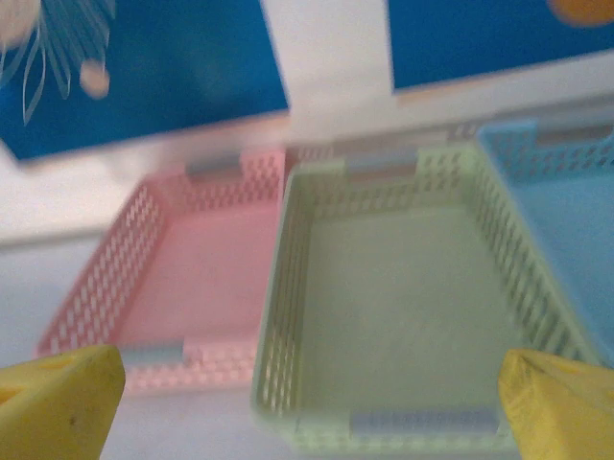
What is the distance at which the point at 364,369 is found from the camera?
1.064ft

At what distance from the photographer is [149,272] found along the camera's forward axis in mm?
491

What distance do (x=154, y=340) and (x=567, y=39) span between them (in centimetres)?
54.0

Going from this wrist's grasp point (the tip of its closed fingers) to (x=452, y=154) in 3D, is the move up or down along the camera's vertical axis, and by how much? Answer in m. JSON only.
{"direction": "up", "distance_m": 0.116}

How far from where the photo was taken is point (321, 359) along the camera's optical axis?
34.0 centimetres

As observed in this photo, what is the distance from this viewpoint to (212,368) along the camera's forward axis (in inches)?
12.62

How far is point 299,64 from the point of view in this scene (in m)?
0.43

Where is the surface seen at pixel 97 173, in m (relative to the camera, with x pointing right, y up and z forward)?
(-0.305, 0.082, 0.550)

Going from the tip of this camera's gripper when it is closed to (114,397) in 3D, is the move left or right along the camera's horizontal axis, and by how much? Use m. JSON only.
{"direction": "left", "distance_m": 0.048}

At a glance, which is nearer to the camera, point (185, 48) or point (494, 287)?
point (494, 287)

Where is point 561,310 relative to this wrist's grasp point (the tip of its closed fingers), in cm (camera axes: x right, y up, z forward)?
(16.6, -1.9, 14.9)

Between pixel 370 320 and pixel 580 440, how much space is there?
295 mm

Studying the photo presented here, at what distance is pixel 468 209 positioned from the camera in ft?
1.43

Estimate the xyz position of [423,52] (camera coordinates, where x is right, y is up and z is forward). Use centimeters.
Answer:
(12.9, 19.4, 40.9)

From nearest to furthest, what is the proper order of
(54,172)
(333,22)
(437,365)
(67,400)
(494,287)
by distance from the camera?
1. (67,400)
2. (437,365)
3. (494,287)
4. (333,22)
5. (54,172)

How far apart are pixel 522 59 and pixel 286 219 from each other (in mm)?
311

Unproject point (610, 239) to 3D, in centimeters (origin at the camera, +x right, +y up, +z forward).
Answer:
(30.2, -0.9, 36.8)

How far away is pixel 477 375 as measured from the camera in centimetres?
29.9

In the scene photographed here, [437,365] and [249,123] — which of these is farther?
[249,123]

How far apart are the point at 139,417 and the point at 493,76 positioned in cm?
50.7

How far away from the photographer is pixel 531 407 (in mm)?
82

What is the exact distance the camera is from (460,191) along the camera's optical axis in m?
0.43

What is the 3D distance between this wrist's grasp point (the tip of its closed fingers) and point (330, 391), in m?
0.25

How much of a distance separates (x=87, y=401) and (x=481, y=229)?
1.310 ft

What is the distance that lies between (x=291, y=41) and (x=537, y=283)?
33.7cm

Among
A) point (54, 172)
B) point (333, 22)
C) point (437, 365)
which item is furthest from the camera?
point (54, 172)

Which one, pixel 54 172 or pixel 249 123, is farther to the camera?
pixel 54 172
